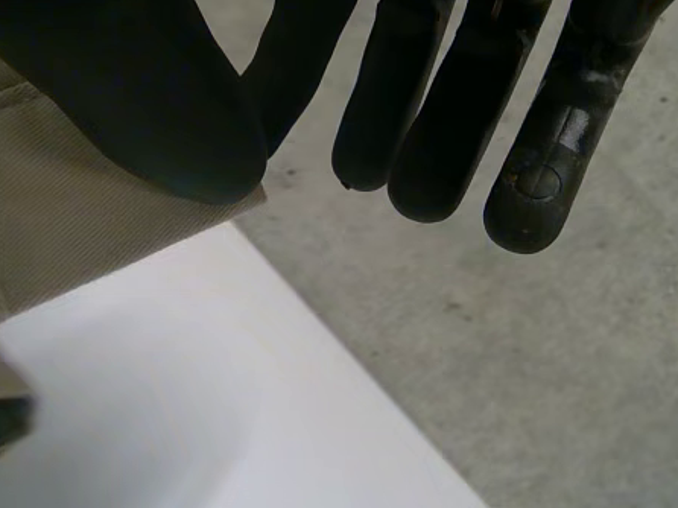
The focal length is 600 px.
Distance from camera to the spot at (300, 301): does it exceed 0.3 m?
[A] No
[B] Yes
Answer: B
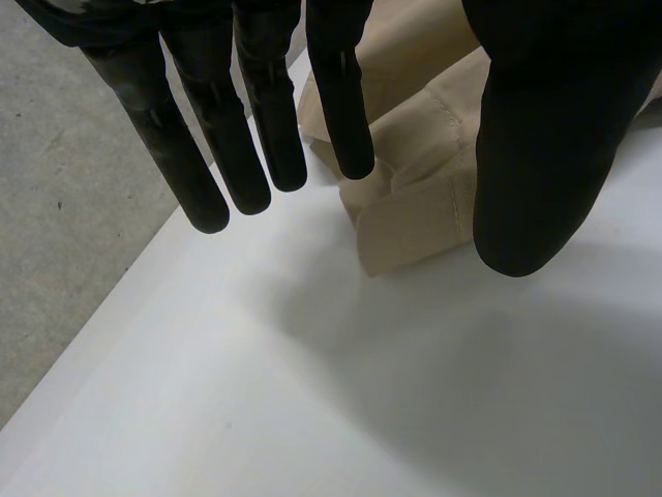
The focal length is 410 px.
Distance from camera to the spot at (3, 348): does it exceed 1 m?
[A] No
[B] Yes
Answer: A
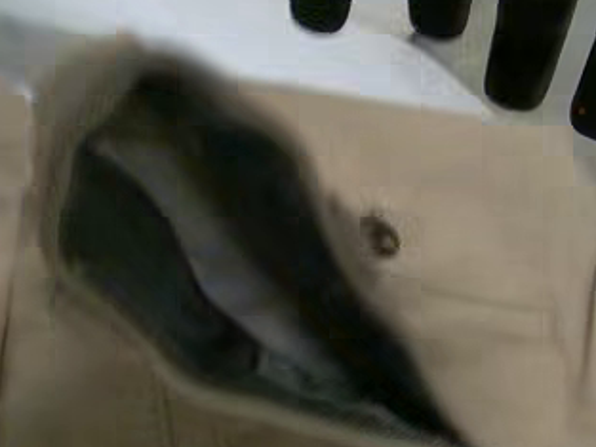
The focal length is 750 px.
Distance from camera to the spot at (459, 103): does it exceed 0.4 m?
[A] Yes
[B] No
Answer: A
